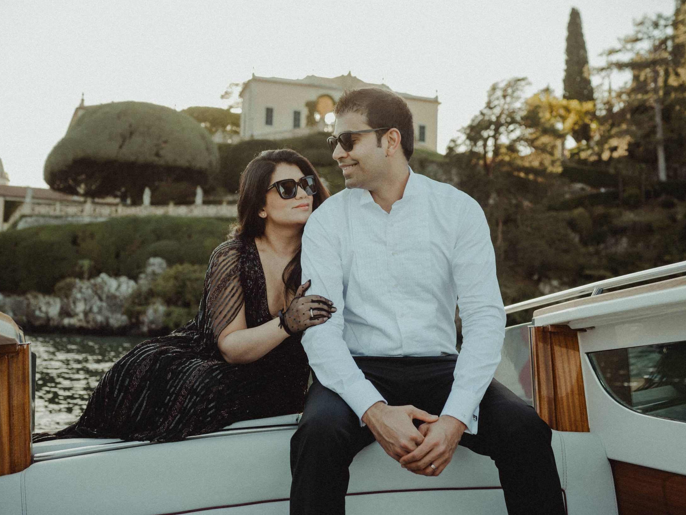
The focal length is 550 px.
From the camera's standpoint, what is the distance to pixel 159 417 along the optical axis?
2129 millimetres

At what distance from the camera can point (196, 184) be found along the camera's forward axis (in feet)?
99.1

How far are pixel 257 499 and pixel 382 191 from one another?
1269 mm

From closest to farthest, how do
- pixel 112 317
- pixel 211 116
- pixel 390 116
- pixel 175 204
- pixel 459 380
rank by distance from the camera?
pixel 459 380 → pixel 390 116 → pixel 112 317 → pixel 175 204 → pixel 211 116

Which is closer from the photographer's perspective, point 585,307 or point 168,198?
point 585,307

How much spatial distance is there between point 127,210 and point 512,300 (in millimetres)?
18687

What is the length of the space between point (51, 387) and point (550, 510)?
10.2m

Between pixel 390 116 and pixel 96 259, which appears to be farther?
pixel 96 259

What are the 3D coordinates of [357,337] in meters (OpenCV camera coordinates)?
(0.06, 0.31, 2.17)

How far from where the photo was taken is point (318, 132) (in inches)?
1504

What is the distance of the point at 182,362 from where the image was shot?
2.29 meters

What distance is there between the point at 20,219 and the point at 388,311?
29846 millimetres

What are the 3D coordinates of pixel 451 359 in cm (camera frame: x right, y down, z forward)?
(42, 39, 213)

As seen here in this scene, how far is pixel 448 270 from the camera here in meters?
2.22

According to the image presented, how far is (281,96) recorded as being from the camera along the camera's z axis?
41508 millimetres

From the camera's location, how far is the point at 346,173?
2273 mm

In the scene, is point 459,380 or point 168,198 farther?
point 168,198

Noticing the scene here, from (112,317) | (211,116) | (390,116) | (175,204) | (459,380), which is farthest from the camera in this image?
(211,116)

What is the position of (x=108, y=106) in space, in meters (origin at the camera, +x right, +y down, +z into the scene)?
(-12.37, -7.96, 29.02)

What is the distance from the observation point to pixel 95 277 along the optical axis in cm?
2118

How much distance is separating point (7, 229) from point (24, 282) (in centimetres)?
609

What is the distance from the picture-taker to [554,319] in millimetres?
2070

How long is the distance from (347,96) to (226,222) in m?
22.7
